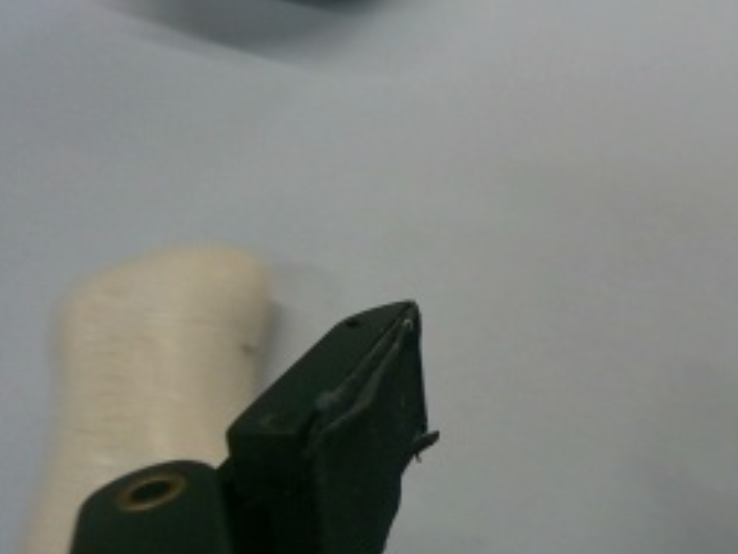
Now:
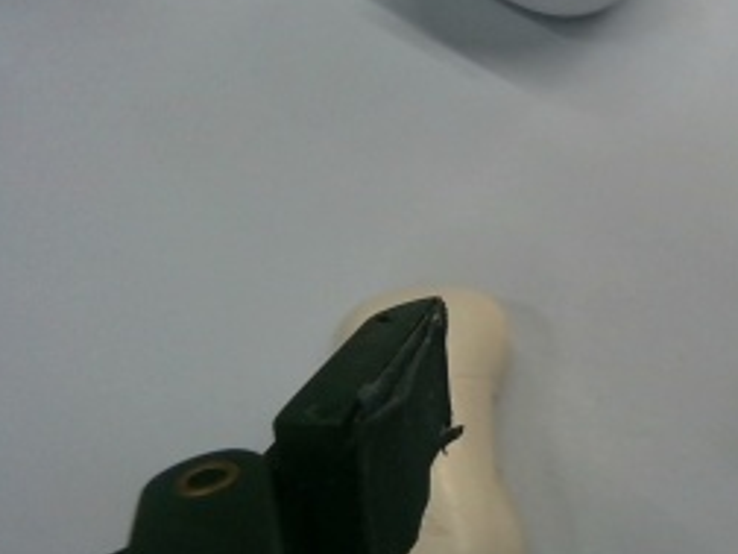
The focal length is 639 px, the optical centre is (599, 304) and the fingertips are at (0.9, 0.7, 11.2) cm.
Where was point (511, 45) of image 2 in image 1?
[281, 30]
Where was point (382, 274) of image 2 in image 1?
[140, 245]
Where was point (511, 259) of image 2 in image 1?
[282, 217]
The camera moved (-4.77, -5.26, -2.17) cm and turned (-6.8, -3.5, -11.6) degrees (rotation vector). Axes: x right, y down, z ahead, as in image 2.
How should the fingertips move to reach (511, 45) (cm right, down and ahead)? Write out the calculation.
In image 1: (281, 30)
Lens distortion: small
Without the rotation = (281, 30) rotated by (6.8, 3.5, 11.6) degrees = (380, -114)
Parallax in y = -114 - 45 = -159 px
Pixels from centre = -114 - 304 = -418 px
Depth = (focal length * move down - pixels from centre * move ahead) / parallax = (639 * (-5.26) - (-418) * (-2.17)) / (-159) = (-3361.14 - 907.06) / (-159) = -4268.2 / (-159) = 26.8 cm
Right of the camera = (x - centre x) * depth / focal length = (511 - 599) * 26.8 / 639 = -3.7 cm
Down from the camera = (y - centre y) * depth / focal length = (45 - 304) * 26.8 / 639 = -10.9 cm
From the fingertips = (right, down, depth) - fingertips = (-3.7, -10.9, 26.8) - (0.9, 0.7, 11.2) = (-4.6, -11.6, 15.6) cm
Between the fingers? no
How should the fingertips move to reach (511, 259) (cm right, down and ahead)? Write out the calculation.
In image 1: (282, 217)
Lens distortion: small
Without the rotation = (282, 217) rotated by (6.8, 3.5, 11.6) degrees = (352, 83)
Parallax in y = 83 - 259 = -176 px
Pixels from centre = 83 - 304 = -221 px
Depth = (focal length * move down - pixels from centre * move ahead) / parallax = (639 * (-5.26) - (-221) * (-2.17)) / (-176) = (-3361.14 - 479.57) / (-176) = -3840.71 / (-176) = 21.8 cm
Right of the camera = (x - centre x) * depth / focal length = (511 - 599) * 21.8 / 639 = -3.0 cm
Down from the camera = (y - centre y) * depth / focal length = (259 - 304) * 21.8 / 639 = -1.5 cm
From the fingertips = (right, down, depth) - fingertips = (-3.0, -1.5, 21.8) - (0.9, 0.7, 11.2) = (-3.9, -2.2, 10.6) cm
Between the fingers? no
